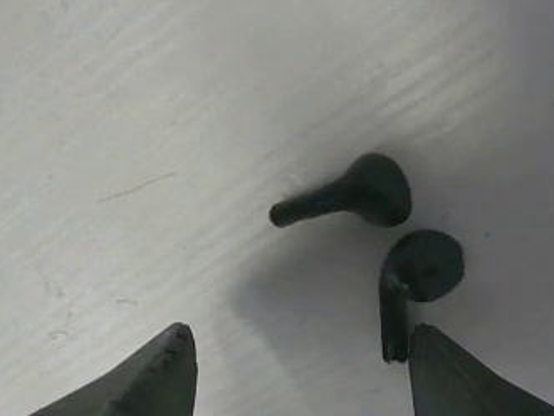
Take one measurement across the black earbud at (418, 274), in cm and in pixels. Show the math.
True span ≈ 2.7 cm
Edges: (381, 329), (446, 235)
Span in pixels = √((446 − 381)² + (329 − 235)²) = 114 px
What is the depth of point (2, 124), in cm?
16.9
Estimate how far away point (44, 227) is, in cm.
17.5
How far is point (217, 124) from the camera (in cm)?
15.2
